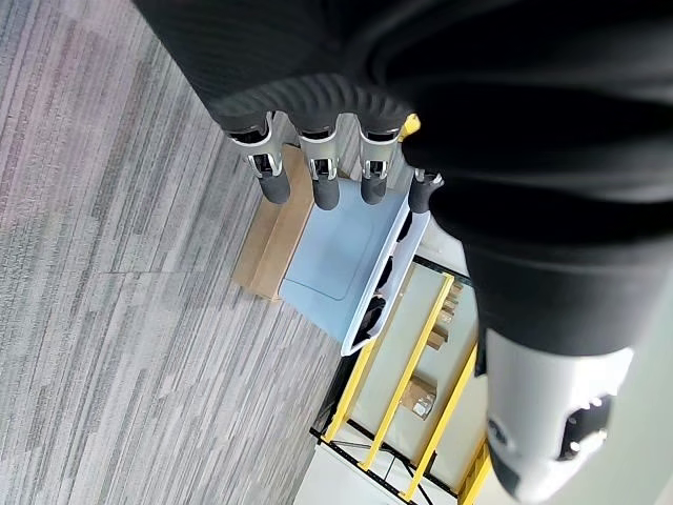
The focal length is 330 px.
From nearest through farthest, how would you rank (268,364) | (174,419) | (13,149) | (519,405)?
(519,405) → (13,149) → (174,419) → (268,364)

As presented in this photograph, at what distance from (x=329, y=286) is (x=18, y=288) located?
23.74 inches

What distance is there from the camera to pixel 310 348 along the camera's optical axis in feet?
5.804

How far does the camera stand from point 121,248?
2.171 ft

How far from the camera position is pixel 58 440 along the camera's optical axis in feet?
2.383

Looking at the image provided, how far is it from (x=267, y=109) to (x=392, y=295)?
0.983 metres

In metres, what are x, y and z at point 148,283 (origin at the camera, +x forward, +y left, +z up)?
(0.749, 0.442, -0.027)

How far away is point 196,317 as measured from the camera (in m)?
0.924

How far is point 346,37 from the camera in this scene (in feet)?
0.191

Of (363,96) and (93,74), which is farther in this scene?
(93,74)

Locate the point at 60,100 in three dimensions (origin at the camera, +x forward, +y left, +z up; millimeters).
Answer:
(482, 417, 252)

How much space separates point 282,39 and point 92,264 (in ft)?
2.408

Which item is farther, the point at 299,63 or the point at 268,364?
the point at 268,364

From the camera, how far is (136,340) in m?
0.789

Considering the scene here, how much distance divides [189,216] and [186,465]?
1000mm

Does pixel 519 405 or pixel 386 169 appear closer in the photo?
pixel 519 405

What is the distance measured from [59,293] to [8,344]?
11.2 cm

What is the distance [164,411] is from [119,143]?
2.556 ft

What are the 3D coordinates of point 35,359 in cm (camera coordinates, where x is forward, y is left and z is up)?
(61.5, 57.8, -16.5)

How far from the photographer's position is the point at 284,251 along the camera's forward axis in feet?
3.015

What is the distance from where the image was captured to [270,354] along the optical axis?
55.02 inches

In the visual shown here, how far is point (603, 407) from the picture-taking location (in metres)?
0.067

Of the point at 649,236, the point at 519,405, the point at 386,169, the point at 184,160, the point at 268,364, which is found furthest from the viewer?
the point at 268,364
